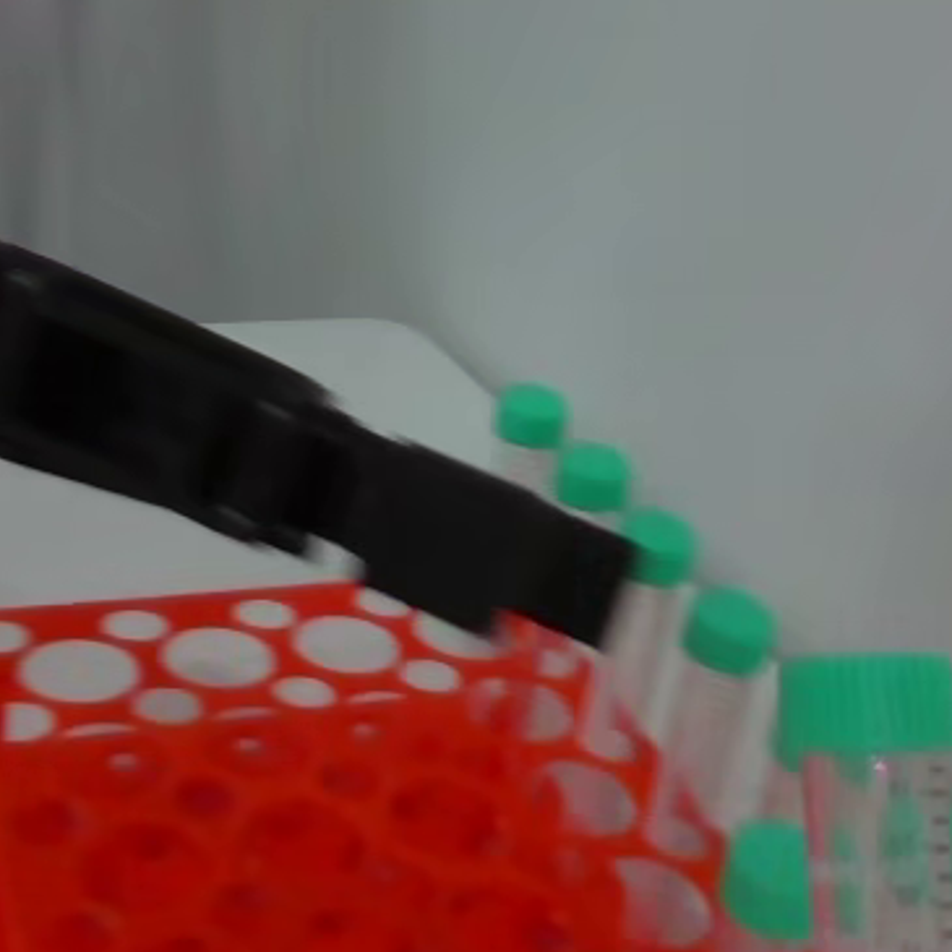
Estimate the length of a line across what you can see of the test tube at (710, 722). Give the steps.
Actual size ≈ 1.6 cm
Opposite edges: (674, 711), (741, 732)
Size in the image = √((741 − 674)² + (732 − 711)²) = 70 px
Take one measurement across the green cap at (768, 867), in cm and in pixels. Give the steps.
Actual size ≈ 2.0 cm
Opposite edges: (768, 822), (768, 937)
Size in the image = 937 − 822 = 115 px
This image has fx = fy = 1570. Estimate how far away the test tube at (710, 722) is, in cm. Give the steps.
Depth = focal length × actual size ÷ size in the image = 1570 × 1.6 ÷ 70 = 35.9 cm
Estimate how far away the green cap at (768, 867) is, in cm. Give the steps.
Depth = focal length × actual size ÷ size in the image = 1570 × 2.0 ÷ 115 = 27.3 cm
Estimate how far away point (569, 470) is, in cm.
41.5
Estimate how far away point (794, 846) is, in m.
0.29
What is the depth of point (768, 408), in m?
0.57
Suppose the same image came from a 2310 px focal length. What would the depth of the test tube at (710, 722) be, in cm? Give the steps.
Depth = focal length × actual size ÷ size in the image = 2310 × 1.6 ÷ 70 = 52.8 cm
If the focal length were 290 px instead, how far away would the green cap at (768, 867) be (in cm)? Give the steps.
Depth = focal length × actual size ÷ size in the image = 290 × 2.0 ÷ 115 = 5.0 cm
